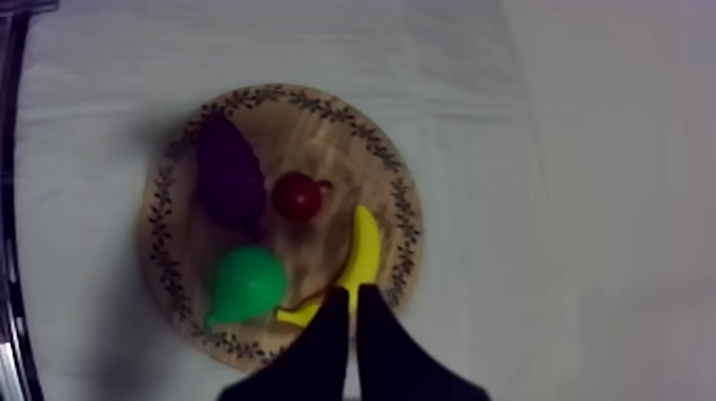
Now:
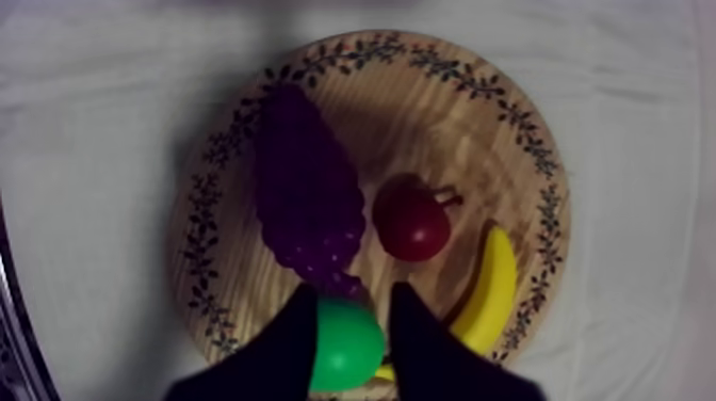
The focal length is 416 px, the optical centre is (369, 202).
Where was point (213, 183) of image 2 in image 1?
[170, 173]
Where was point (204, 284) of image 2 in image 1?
[161, 242]
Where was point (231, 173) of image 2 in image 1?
[181, 167]
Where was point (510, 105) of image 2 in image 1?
[359, 125]
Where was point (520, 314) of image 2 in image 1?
[395, 276]
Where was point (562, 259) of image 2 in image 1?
[419, 233]
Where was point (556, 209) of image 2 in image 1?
[406, 195]
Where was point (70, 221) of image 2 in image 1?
[66, 202]
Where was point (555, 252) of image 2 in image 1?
[413, 227]
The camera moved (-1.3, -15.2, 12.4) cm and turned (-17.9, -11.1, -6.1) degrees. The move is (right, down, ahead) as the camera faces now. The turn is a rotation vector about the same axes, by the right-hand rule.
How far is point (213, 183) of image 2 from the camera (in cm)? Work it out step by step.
Same point in image 1: (170, 173)
Lens distortion: too large to triangulate
Depth: about 25.3 cm
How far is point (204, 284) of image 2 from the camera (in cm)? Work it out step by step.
Same point in image 1: (161, 242)
Lens distortion: too large to triangulate
Depth: about 26.3 cm
